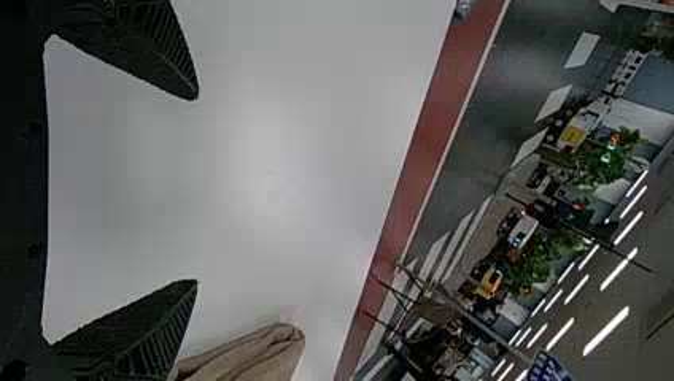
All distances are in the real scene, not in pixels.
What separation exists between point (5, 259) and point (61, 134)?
0.442 feet

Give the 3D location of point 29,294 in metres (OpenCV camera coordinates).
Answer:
(-0.082, 0.028, 0.091)

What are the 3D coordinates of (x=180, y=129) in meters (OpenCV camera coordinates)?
(-0.111, -0.042, 0.243)

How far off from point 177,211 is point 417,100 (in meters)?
0.353

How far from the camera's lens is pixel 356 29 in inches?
12.78

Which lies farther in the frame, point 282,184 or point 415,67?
point 415,67

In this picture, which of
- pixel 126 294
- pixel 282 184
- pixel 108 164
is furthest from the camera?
pixel 282 184

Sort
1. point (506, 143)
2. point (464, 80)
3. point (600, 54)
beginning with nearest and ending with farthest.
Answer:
point (464, 80) → point (506, 143) → point (600, 54)

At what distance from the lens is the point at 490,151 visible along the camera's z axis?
177.43 inches

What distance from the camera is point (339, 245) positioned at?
21.21 inches

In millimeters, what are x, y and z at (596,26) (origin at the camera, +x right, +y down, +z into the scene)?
(4327, -2720, 5676)

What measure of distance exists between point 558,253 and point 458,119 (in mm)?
8185

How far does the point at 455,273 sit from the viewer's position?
7296 millimetres

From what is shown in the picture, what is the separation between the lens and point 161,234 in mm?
276

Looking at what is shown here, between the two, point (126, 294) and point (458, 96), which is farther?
point (458, 96)

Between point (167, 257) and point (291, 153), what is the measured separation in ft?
0.483

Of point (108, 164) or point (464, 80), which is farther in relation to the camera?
point (464, 80)

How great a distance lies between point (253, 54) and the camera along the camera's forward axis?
25.6 centimetres

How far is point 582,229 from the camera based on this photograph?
5999 mm

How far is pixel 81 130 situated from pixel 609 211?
10.925m

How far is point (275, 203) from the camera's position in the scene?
0.368 metres

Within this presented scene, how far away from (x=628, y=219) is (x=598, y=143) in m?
1.900

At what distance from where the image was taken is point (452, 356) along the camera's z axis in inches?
325.61
